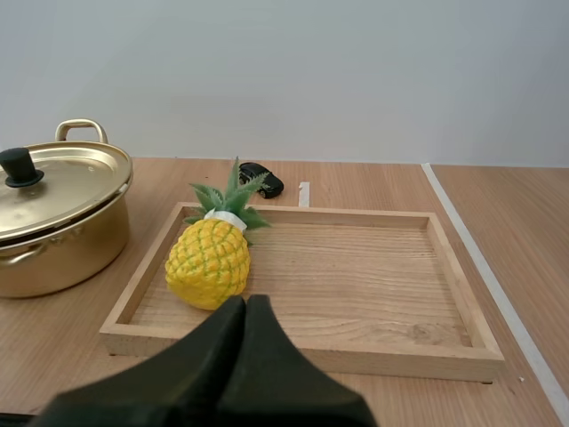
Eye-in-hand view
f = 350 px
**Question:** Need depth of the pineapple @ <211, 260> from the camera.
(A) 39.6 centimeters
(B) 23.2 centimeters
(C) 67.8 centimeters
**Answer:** B

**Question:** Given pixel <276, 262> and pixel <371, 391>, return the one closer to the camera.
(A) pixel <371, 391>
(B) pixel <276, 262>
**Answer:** A

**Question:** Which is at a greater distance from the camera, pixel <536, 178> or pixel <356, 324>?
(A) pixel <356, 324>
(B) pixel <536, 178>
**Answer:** B

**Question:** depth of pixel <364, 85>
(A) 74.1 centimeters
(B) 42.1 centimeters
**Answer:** B

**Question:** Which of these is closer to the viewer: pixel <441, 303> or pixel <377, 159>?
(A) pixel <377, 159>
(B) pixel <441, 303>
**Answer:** B

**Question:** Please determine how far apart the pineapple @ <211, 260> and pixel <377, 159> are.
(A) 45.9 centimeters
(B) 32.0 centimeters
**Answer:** B

